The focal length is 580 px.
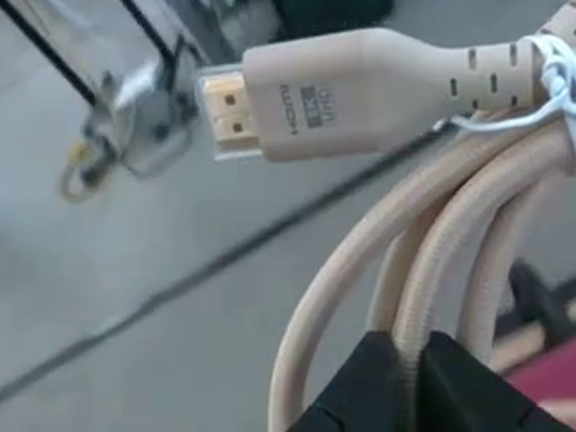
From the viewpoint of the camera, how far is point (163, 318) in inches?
82.20

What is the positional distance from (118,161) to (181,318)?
138.9 cm

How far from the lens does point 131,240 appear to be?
257.3 centimetres

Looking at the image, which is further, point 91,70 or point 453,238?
point 91,70

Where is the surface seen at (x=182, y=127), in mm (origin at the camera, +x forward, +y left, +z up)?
(3025, 514, 436)

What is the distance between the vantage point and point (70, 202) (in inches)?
123.32

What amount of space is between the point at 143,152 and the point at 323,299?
3054 millimetres

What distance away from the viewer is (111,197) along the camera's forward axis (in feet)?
9.599

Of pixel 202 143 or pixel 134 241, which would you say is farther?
pixel 202 143

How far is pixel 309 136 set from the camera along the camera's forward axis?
107 mm

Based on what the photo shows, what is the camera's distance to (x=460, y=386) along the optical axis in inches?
3.02

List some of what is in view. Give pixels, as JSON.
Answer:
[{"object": "coiled beige HDMI cable", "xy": [530, 132]}]

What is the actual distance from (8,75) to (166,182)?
3003 millimetres

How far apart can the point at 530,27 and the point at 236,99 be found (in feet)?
7.456

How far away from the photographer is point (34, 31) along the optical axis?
124.71 inches

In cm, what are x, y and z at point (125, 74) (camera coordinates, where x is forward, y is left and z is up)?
(353.5, 92.0, 81.0)

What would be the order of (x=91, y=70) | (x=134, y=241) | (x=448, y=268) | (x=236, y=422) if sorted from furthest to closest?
1. (x=91, y=70)
2. (x=134, y=241)
3. (x=236, y=422)
4. (x=448, y=268)

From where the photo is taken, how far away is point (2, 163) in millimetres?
4080
